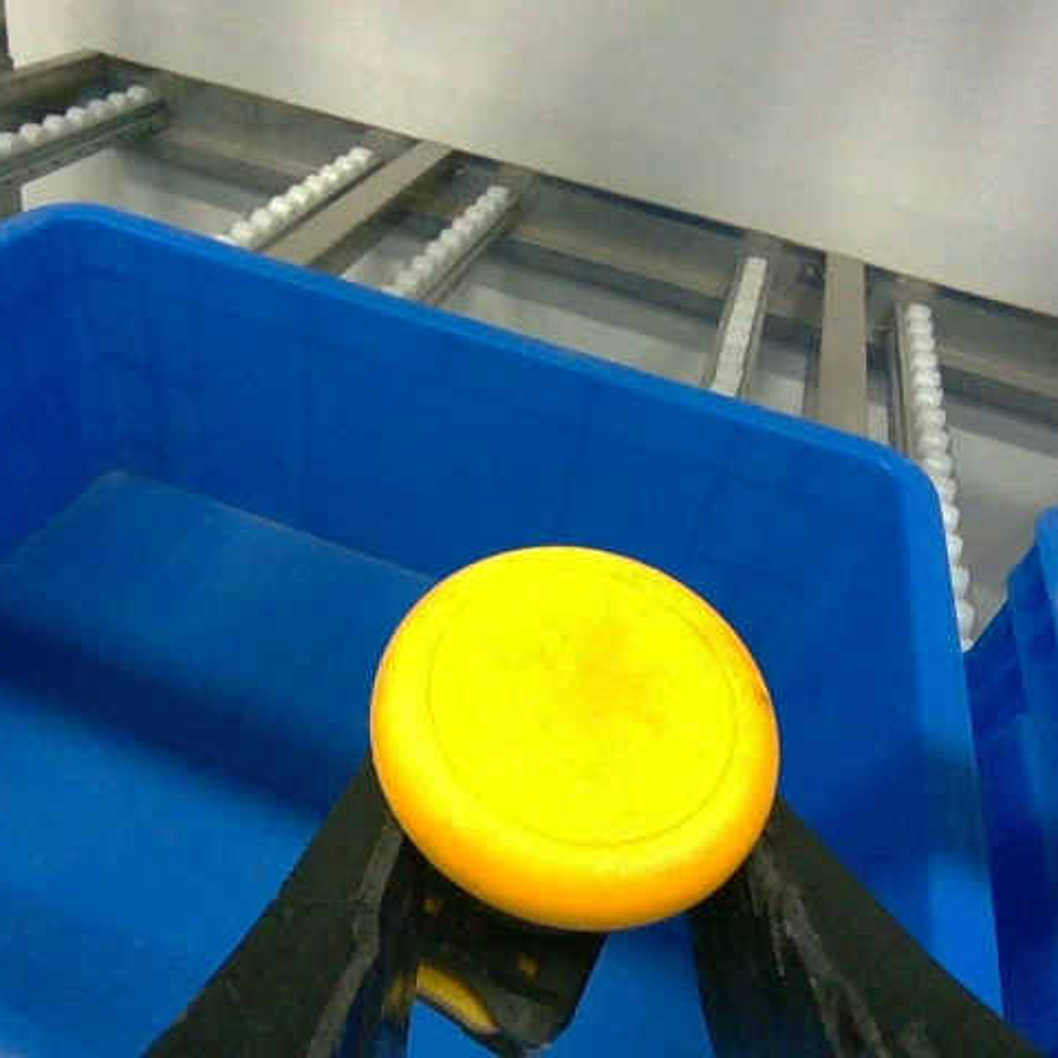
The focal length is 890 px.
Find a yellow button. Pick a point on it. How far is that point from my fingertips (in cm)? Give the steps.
Where the fingertips would meet: at (541, 750), depth ≈ 10.1 cm
Yellow button: at (576, 748), depth ≈ 7.1 cm
Ahead = object depth − fingertip depth = 7.1 − 10.1 = -3.0 cm
Right of the fingertips ≈ 0.0 cm
Down from the fingertips ≈ -0.7 cm
Straight-line distance = √(ahead² + right² + down²) = √((-3.0)² + 0.0² + (-0.7)²) = 3.1 cm
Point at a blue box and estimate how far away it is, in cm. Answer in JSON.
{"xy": [111, 486], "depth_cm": 51.3}
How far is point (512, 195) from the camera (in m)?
0.984
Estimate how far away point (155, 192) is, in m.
1.120
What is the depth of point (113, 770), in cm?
39.4
